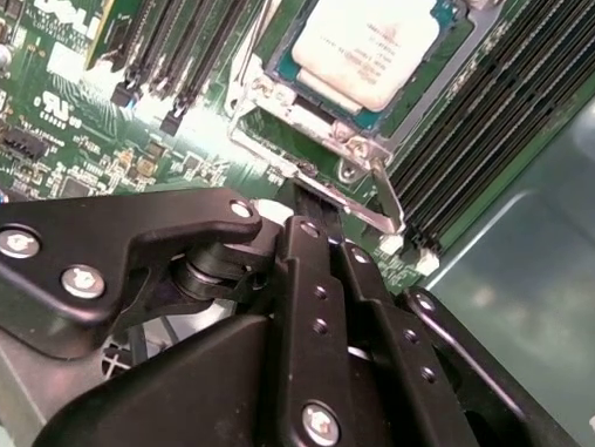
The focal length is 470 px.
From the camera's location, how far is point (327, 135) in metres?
0.192

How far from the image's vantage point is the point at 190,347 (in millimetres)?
74

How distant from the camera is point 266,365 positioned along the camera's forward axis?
0.076m

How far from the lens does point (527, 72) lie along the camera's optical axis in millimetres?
184

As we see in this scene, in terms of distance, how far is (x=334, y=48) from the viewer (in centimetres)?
17.2

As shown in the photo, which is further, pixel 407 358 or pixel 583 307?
pixel 583 307

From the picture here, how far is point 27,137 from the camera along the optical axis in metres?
0.193

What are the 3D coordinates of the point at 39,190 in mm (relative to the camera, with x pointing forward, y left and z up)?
(207, 119, 15)

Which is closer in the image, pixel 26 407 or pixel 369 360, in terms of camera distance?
pixel 26 407

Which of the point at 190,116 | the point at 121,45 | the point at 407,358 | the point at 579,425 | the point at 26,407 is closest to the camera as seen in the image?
the point at 26,407

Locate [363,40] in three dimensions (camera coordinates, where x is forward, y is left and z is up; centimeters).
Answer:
(17.1, -2.4, 6.6)

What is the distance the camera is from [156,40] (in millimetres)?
173

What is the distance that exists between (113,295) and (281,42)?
0.434 ft

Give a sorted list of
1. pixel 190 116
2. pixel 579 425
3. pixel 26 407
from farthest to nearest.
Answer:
pixel 190 116 → pixel 579 425 → pixel 26 407

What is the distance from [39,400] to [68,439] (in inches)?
0.50

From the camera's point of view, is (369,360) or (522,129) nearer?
(369,360)

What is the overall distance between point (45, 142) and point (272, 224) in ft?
0.416

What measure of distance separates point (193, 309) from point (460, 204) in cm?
14.4

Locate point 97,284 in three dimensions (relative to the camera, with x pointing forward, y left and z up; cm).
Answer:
(6.9, 3.1, -0.9)

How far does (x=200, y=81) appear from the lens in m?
0.182

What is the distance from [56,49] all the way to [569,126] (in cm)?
20.8

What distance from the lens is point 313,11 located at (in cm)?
16.6

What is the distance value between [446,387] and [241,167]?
13.9 cm
